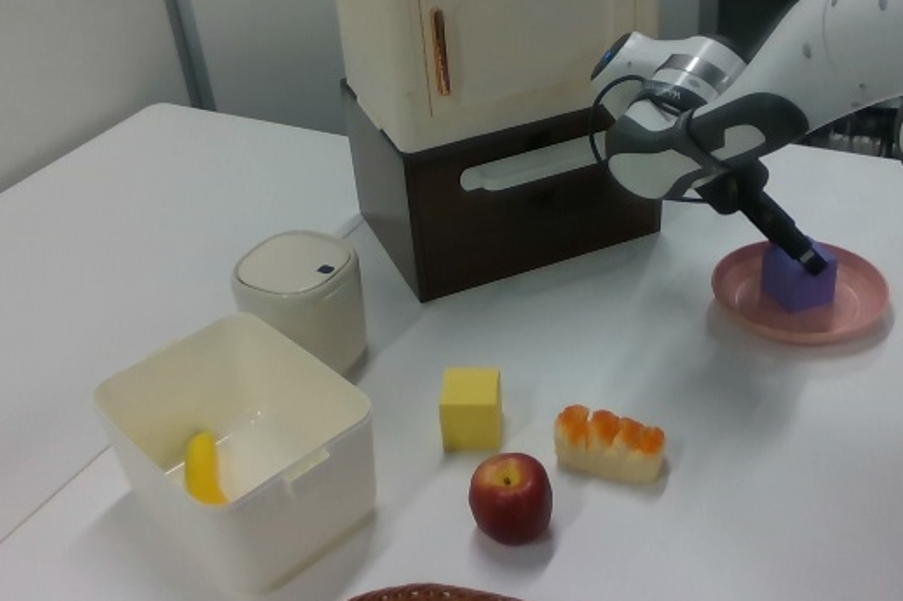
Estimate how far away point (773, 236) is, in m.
1.169
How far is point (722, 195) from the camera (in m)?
1.189
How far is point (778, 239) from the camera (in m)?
1.171
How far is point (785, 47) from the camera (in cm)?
87.2
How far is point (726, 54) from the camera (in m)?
1.061
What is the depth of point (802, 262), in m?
1.207
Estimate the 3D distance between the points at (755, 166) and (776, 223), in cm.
7.1
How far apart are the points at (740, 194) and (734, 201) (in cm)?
1.0
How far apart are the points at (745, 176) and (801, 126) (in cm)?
29.1
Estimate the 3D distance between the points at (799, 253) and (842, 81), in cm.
37.2
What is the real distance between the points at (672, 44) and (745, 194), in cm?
20.1
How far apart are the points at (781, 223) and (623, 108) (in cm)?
21.6
